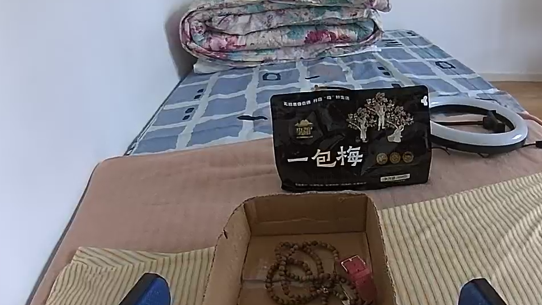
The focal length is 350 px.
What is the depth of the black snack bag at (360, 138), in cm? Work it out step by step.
Real size ≈ 23.7 cm
Edges: (273, 141), (430, 136)
Size in pixels = √((430 − 273)² + (141 − 136)²) = 157 px
Depth = focal length × real size ÷ size in pixels = 350 × 23.7 ÷ 157 = 52.8 cm
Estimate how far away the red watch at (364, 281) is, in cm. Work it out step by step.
Real size ≈ 4.8 cm
Edges: (351, 257), (374, 299)
Size in pixels = √((374 − 351)² + (299 − 257)²) = 48 px
Depth = focal length × real size ÷ size in pixels = 350 × 4.8 ÷ 48 = 35.0 cm
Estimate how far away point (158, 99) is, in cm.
101.0
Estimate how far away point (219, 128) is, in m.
0.790
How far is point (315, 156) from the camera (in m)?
0.526
